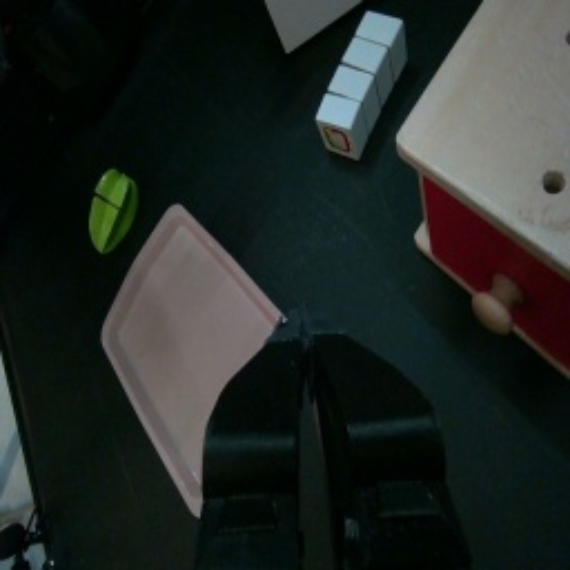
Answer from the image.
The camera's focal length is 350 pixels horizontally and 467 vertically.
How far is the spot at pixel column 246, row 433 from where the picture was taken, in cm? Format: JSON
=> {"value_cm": 7.3}
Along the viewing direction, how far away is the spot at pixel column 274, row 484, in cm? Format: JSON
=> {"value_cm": 7.1}
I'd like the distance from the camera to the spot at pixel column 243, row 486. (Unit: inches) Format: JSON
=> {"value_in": 2.8}
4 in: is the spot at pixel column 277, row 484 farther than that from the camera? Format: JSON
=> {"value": false}
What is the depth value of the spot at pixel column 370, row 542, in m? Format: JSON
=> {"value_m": 0.064}
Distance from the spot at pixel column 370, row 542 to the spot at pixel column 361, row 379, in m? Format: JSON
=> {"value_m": 0.029}
